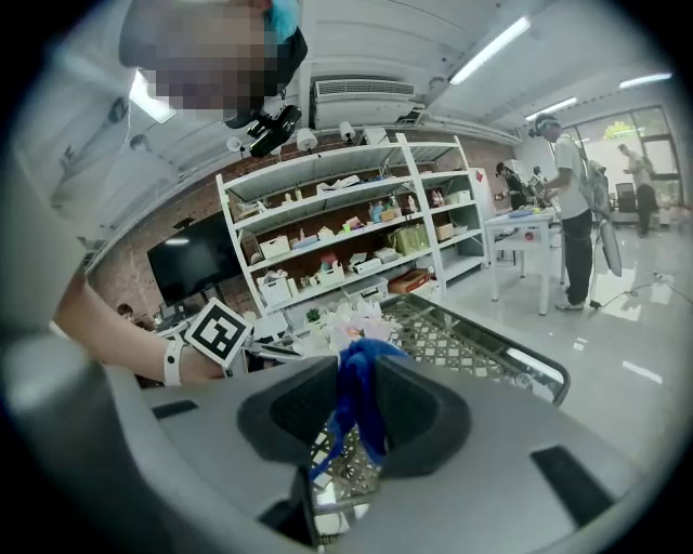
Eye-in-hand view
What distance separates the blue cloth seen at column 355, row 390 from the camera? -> 3.9 in
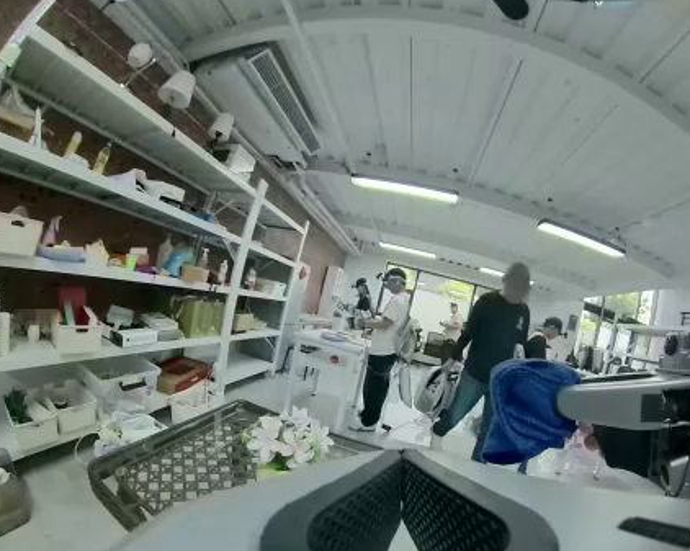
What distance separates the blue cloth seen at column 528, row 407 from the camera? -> 5.5 in
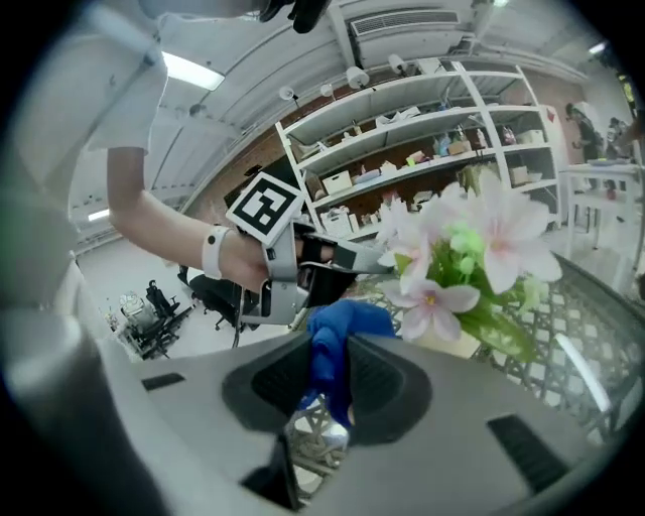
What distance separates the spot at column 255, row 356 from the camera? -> 2.7 in
